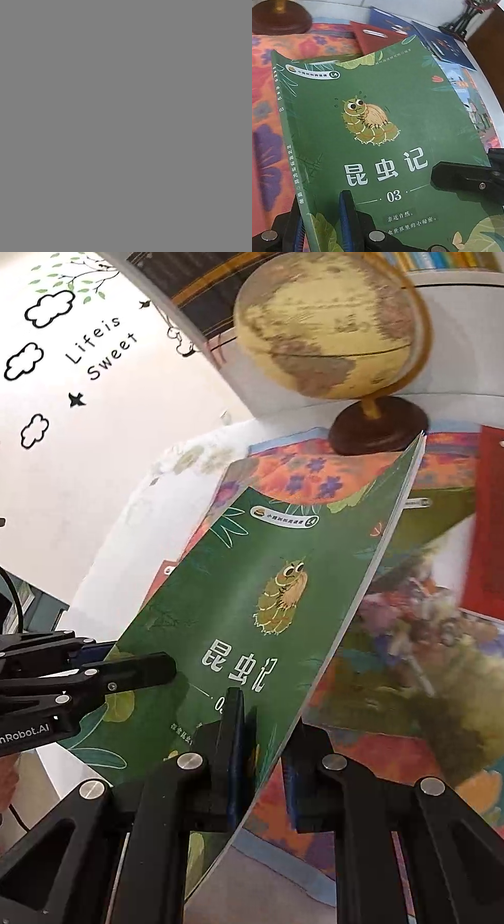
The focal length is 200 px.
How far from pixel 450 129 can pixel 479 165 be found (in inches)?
1.50

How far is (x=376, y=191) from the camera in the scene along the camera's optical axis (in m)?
0.143

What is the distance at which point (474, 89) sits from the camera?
53.6 cm

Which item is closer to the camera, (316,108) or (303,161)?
(303,161)

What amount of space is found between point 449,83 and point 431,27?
22.90 inches

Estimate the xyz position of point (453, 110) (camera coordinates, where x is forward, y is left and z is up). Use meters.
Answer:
(0.169, -0.067, 0.014)

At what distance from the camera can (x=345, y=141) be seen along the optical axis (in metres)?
0.152

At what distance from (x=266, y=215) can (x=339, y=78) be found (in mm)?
165

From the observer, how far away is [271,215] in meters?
0.183

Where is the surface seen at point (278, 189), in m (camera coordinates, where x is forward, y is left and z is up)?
(0.200, 0.110, -0.072)

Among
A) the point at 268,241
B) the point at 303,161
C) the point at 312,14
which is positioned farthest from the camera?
the point at 312,14

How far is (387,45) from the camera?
1.326ft

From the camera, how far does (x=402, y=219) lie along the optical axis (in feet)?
0.445

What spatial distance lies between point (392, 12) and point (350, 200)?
0.604 m

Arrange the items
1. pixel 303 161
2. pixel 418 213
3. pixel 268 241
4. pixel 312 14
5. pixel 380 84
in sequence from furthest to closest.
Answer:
pixel 312 14 → pixel 380 84 → pixel 418 213 → pixel 303 161 → pixel 268 241

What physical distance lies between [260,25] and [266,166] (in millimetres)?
266

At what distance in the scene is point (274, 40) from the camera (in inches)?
11.16

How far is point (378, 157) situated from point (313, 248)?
0.086m

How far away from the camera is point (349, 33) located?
0.399 m

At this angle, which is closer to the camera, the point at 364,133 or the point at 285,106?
the point at 285,106

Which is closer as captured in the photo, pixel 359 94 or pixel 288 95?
pixel 288 95

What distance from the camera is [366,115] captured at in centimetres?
17.3

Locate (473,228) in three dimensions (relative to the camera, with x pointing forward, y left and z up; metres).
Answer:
(0.131, -0.079, -0.074)
